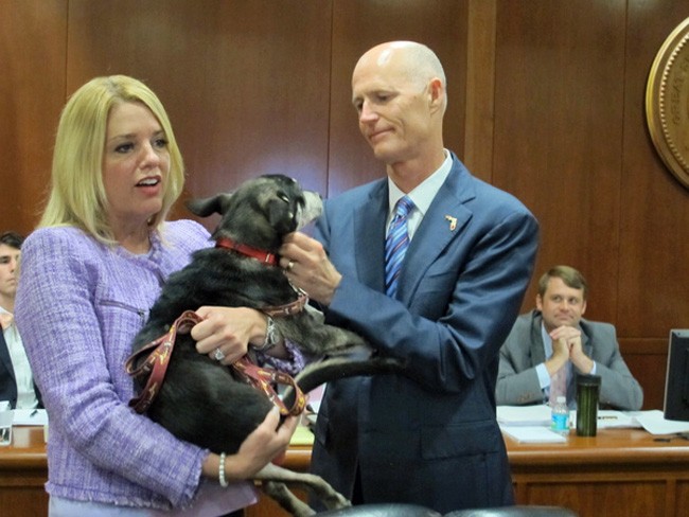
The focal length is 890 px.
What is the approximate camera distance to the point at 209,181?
5.34 metres

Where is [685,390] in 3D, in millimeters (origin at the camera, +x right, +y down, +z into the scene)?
(1305, 505, 3424)

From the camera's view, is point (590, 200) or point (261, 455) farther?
point (590, 200)

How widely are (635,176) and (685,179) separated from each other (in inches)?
12.8

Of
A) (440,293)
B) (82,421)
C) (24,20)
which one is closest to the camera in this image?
(82,421)

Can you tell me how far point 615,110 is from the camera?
563 centimetres

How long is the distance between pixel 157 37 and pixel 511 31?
215 centimetres

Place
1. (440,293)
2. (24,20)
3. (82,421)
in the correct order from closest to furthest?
(82,421), (440,293), (24,20)

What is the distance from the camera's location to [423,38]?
17.7 ft

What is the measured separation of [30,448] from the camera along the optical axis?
305 centimetres

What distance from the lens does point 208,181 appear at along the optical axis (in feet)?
17.5

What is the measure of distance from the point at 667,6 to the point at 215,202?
4.43 meters

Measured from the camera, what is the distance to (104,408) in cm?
161

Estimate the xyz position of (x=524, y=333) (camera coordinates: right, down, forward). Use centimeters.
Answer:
(88, 37, 438)

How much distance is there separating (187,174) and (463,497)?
3.52m

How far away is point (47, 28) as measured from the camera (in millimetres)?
5113

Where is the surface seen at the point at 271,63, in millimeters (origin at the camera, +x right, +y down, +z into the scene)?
(-435, -1171, 5352)

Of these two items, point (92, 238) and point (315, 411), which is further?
point (315, 411)

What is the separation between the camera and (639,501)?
10.8ft

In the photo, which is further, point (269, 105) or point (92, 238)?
point (269, 105)

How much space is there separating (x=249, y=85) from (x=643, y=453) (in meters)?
3.19

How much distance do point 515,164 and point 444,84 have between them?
348cm

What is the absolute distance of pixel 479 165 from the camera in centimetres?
546
